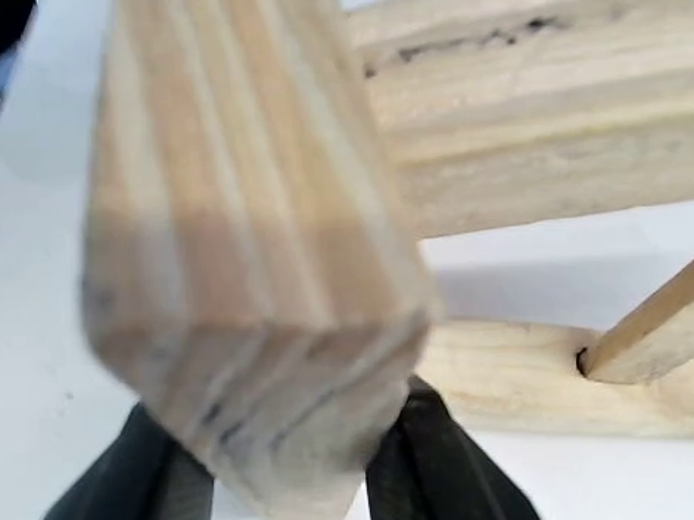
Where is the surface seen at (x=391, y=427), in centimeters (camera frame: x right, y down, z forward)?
(0.7, 2.6, 6.8)

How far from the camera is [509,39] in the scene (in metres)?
0.075

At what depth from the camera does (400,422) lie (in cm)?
6.8

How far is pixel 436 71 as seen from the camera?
0.244ft

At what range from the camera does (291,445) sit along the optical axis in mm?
65

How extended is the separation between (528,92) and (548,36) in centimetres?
1.0

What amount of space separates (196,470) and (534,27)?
0.086 m

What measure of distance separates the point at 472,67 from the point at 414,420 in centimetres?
5.4

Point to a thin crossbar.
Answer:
[678,305]

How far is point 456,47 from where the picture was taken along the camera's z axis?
7.5 cm

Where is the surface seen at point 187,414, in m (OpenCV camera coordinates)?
(-0.021, 0.020, 0.055)

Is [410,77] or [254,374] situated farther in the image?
[410,77]

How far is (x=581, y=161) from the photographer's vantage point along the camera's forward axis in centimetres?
7.5

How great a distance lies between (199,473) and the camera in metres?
0.067

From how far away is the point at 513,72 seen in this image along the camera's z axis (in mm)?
73
